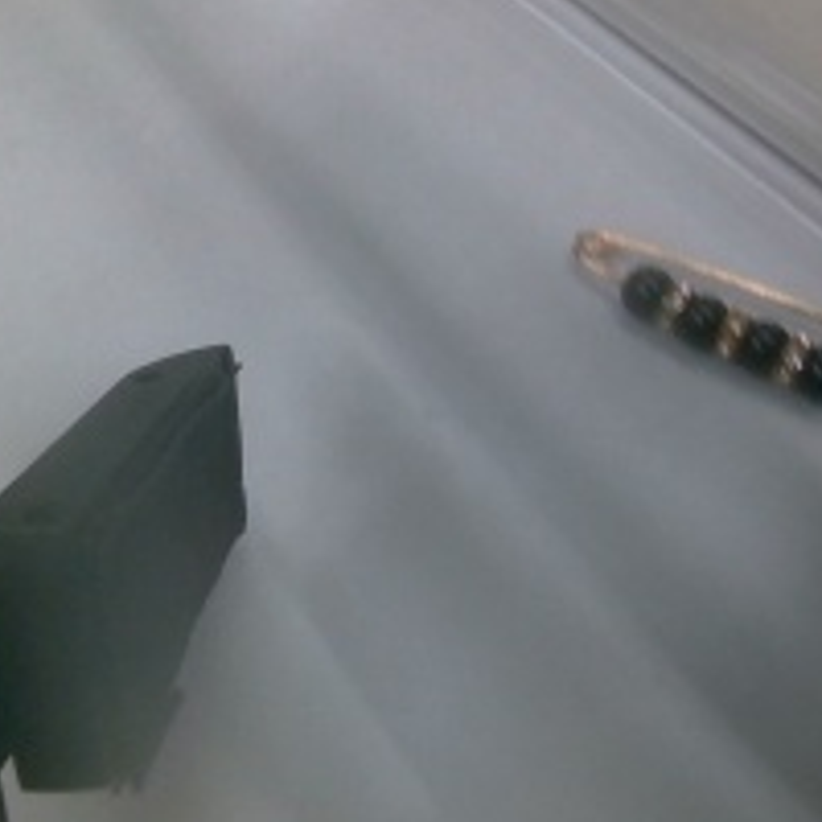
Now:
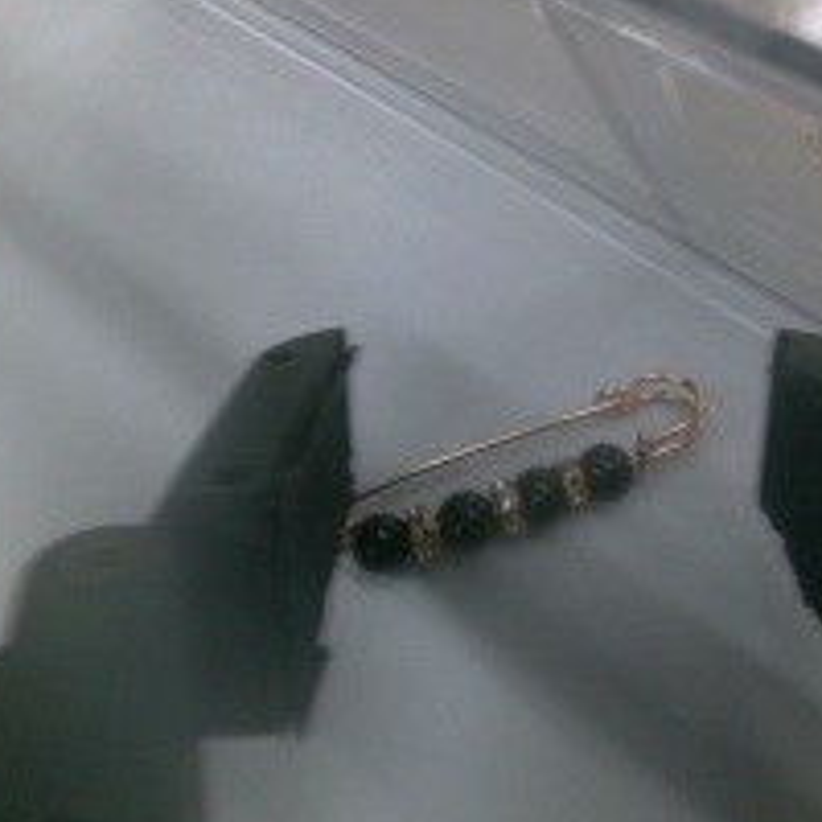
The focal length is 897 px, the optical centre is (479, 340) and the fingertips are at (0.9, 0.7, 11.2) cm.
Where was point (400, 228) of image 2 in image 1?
[631, 210]
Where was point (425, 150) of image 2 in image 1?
[670, 135]
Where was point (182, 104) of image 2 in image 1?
[421, 50]
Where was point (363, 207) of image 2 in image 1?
[596, 184]
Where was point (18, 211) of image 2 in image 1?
[245, 132]
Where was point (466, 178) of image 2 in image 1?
[710, 171]
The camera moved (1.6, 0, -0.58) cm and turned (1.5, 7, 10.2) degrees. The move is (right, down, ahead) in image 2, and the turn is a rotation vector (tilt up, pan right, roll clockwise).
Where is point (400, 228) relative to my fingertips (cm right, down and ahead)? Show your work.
Match in image 1: (631, 210)
Lens distortion: small
With the camera's turn undone = (631, 210) rotated by (-1.5, -7, -10.2) degrees = (497, 220)
Disparity in x = 497 - 400 = 97 px
Pixels from centre = 497 - 479 = 18 px
Depth = (focal length × move right - pixels from centre × move ahead) / disparity = (897 × 1.6 - 18 × (-0.58)) / 97 = (1435.2 - (-10.44)) / 97 = 1445.64 / 97 = 14.9 cm
Right of the camera = (x - centre x) × depth / focal length = (400 - 479) × 14.9 / 897 = -1.3 cm
Down from the camera = (y - centre y) × depth / focal length = (228 - 340) × 14.9 / 897 = -1.9 cm
Offset = (right, down, depth) - fingertips = (-1.3, -1.9, 14.9) - (0.9, 0.7, 11.2) = (-2.2, -2.6, 3.7) cm
Between the fingers? no
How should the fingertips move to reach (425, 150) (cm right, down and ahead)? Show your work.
Match in image 1: (670, 135)
Lens distortion: small
With the camera's turn undone = (670, 135) rotated by (-1.5, -7, -10.2) degrees = (521, 142)
Disparity in x = 521 - 425 = 96 px
Pixels from centre = 521 - 479 = 42 px
Depth = (focal length × move right - pixels from centre × move ahead) / disparity = (897 × 1.6 - 42 × (-0.58)) / 96 = (1435.2 - (-24.36)) / 96 = 1459.56 / 96 = 15.2 cm
Right of the camera = (x - centre x) × depth / focal length = (425 - 479) × 15.2 / 897 = -0.9 cm
Down from the camera = (y - centre y) × depth / focal length = (150 - 340) × 15.2 / 897 = -3.2 cm
Offset = (right, down, depth) - fingertips = (-0.9, -3.2, 15.2) - (0.9, 0.7, 11.2) = (-1.8, -3.9, 4.0) cm
Between the fingers? no
